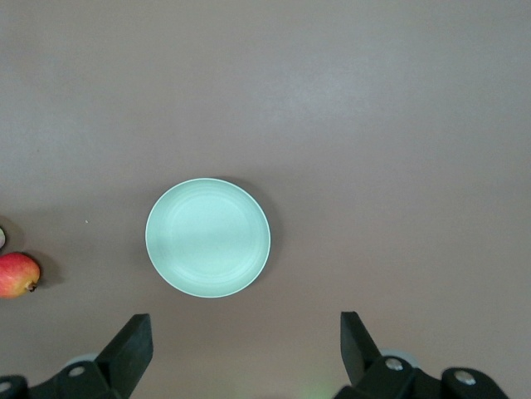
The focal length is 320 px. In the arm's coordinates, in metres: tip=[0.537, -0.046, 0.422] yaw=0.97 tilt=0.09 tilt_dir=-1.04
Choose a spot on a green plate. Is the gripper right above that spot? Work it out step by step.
Green plate: at (208, 237)
Where the gripper would land: (268, 187)
Error right in the image: about -0.111 m
Error up in the image: about -0.092 m
Image right, in the arm's axes = (cos(yaw), sin(yaw)) = (cos(0.97), sin(0.97)) = (0.565, 0.825)
Image up, in the arm's axes = (-sin(yaw), cos(yaw)) = (-0.825, 0.565)
Move = error right * image right + error up * image up = -0.111 * (0.565, 0.825) + (-0.092) * (-0.825, 0.565) = (0.013, -0.144) m
Target = tip + move = (0.537, -0.046) + (0.013, -0.144) = (0.550, -0.190) m
Distance to move = sqrt(0.013^2 + (-0.144)^2) = 0.145 m
Lined up (within 0.02 m)? 0.145 >= 0.02, so no
